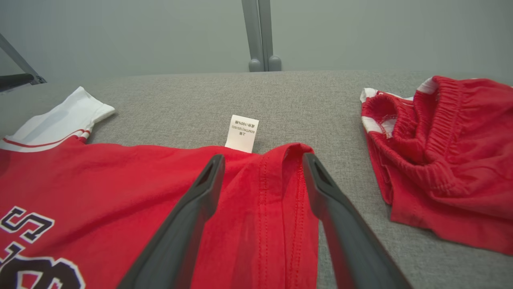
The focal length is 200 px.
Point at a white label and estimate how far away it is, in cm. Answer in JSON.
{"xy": [241, 133], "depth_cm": 17.5}
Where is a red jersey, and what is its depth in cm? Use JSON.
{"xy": [120, 188], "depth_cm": 16.6}
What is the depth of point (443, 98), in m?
0.152
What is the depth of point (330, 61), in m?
0.556
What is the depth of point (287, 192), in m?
0.154
